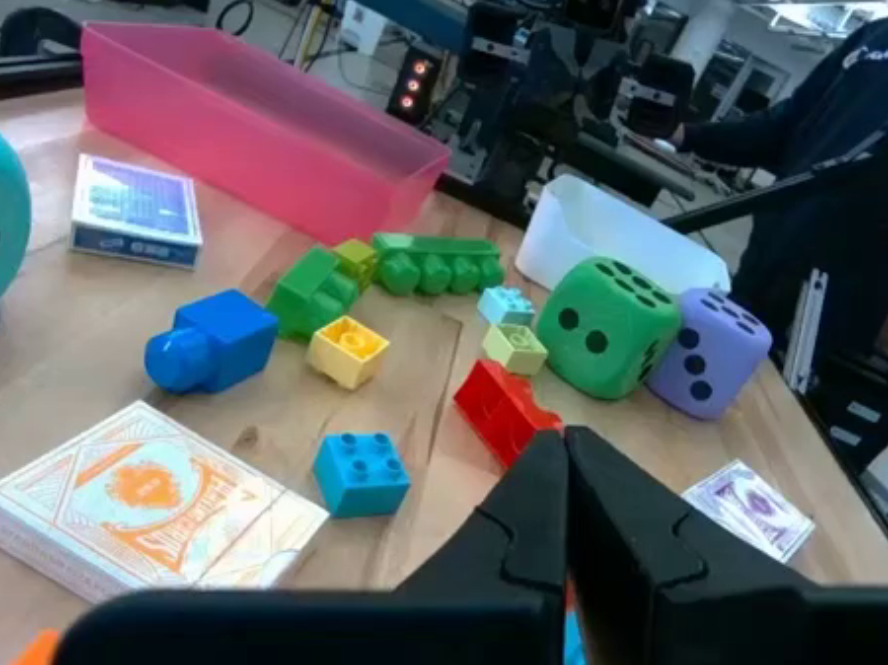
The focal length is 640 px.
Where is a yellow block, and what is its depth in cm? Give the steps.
Location: (348, 348)
Edges: (316, 333), (375, 370)
Apparent span = √((375 - 316)² + (370 - 333)²) = 70 px
Actual span ≈ 3.6 cm
Distance from the camera = focal length × actual span / apparent span = 640 × 3.6 / 70 = 32.9 cm
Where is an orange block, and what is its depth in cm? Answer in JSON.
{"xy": [32, 660], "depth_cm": 12.7}
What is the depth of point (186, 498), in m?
0.227
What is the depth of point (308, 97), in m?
0.631
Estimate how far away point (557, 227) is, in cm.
58.4
